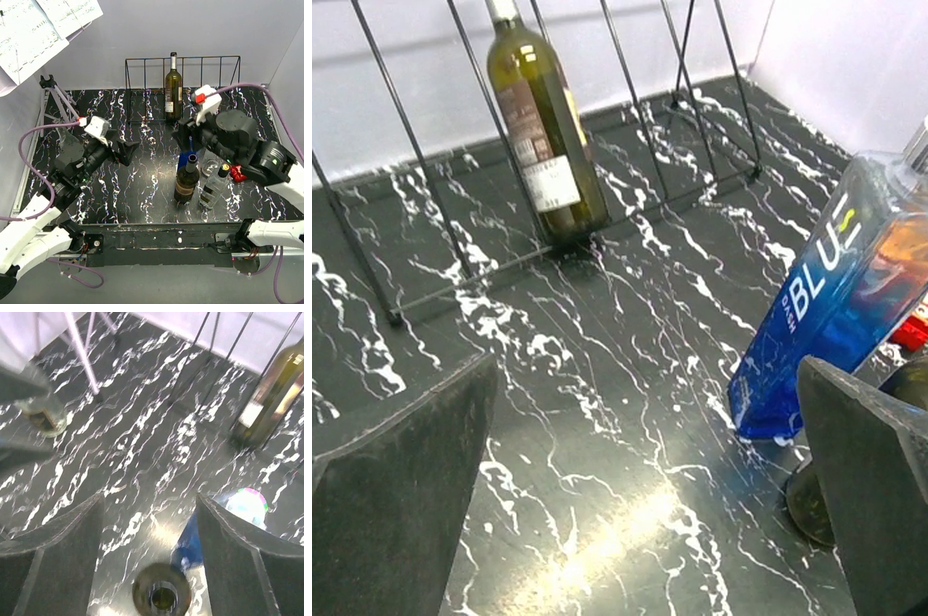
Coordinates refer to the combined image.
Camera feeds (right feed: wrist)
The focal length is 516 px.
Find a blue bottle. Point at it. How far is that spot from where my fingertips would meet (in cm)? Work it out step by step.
Where the fingertips would meet: at (647, 368), depth ≈ 14.9 cm
Blue bottle: at (846, 300), depth ≈ 31.4 cm
Forward = object depth - fingertip depth = 31.4 - 14.9 = 16.5 cm
Right of the fingertips ≈ 12.0 cm
Down from the fingertips ≈ -2.1 cm
Distance = sqrt(forward^2 + right^2 + down^2) = sqrt(16.5^2 + 12.0^2 + (-2.1)^2) = 20.5 cm
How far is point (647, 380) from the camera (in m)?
0.495
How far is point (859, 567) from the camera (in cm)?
11.5
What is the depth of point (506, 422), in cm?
44.8
